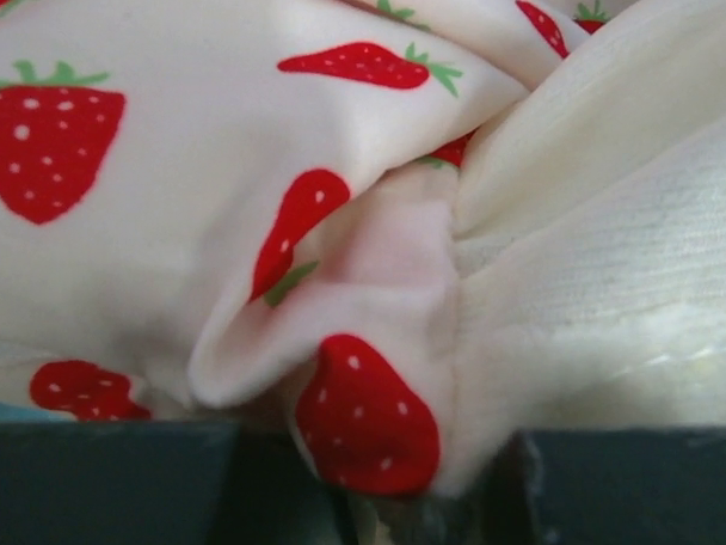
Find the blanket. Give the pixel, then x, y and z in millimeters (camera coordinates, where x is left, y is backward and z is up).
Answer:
(368, 417), at (-1, -56, -16)

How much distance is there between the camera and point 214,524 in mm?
37

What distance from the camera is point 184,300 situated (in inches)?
2.62

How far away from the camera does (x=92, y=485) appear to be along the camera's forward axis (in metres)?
0.032

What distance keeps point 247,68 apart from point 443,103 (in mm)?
28

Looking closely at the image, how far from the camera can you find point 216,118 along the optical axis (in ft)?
0.220

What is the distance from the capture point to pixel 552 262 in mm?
59

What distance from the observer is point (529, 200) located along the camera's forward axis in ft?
0.236

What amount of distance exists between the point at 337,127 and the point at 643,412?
0.172ft

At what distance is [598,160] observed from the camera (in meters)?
0.068

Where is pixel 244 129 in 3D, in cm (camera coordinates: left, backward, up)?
(1.5, -6.7, 1.8)

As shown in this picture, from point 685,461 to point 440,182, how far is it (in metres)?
0.055

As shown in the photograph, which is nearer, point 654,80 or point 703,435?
point 703,435

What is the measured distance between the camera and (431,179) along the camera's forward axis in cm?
7.8

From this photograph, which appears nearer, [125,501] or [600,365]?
[125,501]

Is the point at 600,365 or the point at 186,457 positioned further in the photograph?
the point at 600,365

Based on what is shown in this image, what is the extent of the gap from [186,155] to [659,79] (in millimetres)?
62

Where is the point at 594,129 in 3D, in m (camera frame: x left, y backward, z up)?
(-0.032, -0.069, 0.020)
